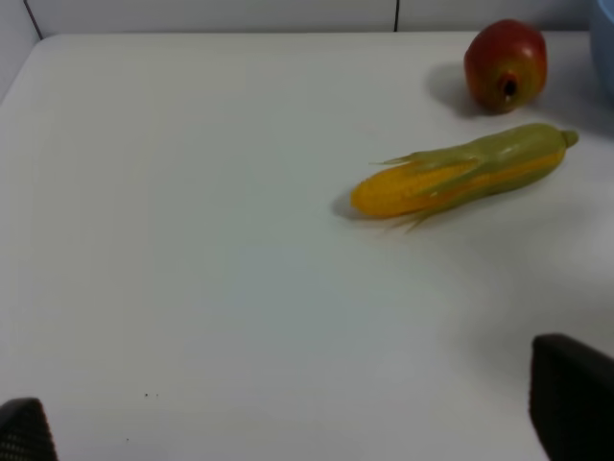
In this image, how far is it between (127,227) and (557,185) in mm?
333

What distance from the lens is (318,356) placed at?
0.365 metres

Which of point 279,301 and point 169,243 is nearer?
point 279,301

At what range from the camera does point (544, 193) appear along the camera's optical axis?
0.454 meters

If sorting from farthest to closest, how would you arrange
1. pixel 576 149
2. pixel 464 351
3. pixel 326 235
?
1. pixel 576 149
2. pixel 326 235
3. pixel 464 351

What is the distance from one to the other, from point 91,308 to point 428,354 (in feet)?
0.732

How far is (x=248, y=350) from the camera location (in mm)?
369

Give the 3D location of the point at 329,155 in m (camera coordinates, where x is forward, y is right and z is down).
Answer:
(0.488, 0.014, -0.066)

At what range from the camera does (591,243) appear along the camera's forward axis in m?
0.421

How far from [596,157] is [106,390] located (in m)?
0.409

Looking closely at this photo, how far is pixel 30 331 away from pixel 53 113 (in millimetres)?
232

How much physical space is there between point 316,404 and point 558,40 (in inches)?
17.89

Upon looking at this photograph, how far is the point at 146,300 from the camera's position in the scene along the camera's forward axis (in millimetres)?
395

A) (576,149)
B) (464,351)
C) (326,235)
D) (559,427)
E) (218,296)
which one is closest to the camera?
(559,427)

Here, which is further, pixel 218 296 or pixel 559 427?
pixel 218 296

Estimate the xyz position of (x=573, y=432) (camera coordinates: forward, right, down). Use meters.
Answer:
(0.108, 0.048, 0.037)

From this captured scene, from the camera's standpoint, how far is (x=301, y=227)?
17.17 inches

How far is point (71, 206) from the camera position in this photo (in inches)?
17.85

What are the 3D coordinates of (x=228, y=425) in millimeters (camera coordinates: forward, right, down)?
(337, -48, 111)

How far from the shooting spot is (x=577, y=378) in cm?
10.5

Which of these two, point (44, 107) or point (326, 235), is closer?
point (326, 235)

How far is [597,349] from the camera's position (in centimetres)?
36.6

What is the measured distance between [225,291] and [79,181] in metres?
0.169
